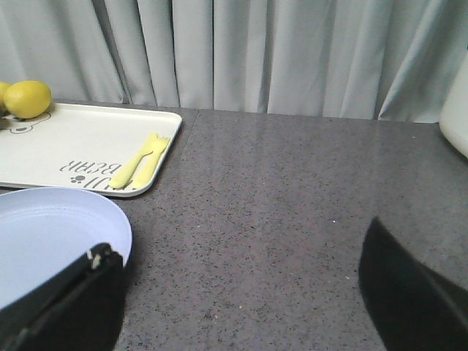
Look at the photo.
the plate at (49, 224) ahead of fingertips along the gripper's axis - 28.0 cm
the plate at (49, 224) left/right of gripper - left
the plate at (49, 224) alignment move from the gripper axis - left: 22.2 cm and down: 14.5 cm
